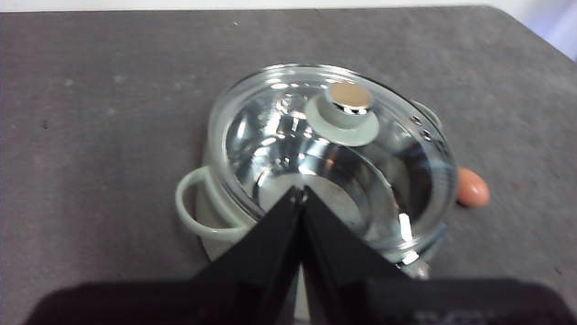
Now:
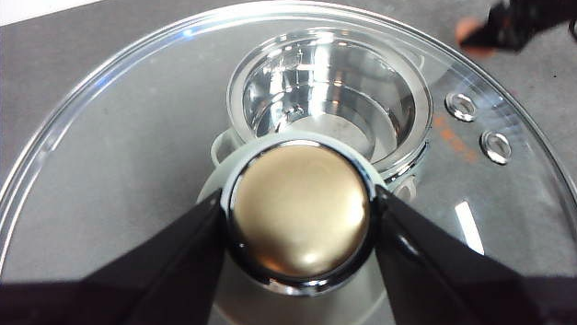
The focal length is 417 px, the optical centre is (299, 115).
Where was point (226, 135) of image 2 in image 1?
[198, 175]
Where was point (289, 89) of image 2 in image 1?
[282, 136]
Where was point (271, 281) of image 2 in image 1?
moved
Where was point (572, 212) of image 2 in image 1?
out of view
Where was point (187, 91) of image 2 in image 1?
[153, 121]
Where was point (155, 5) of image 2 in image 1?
[136, 27]
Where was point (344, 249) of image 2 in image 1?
moved
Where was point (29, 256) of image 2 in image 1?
out of view
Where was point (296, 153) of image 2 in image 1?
moved
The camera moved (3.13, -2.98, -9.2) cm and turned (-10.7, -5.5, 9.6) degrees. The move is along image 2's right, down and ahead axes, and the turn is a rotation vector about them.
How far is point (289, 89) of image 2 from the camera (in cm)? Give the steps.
Same point in image 1: (282, 136)
Lens distortion: small
Corrected for the turn = (282, 136) rotated by (10.7, 5.5, -9.6) degrees = (319, 57)
Parallax in y = 57 − 89 = -32 px
Pixels from centre = 57 − 115 = -58 px
Depth = (focal length × move down − pixels from centre × move ahead) / parallax = (417 × (-2.98) − (-58) × (-9.2)) / (-32) = (-1242.66 − 533.6) / (-32) = -1776.26 / (-32) = 55.5 cm
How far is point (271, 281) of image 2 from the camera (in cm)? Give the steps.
Same point in image 1: it moved, so can't triangulate
Depth by eye ≈ 10.2 cm
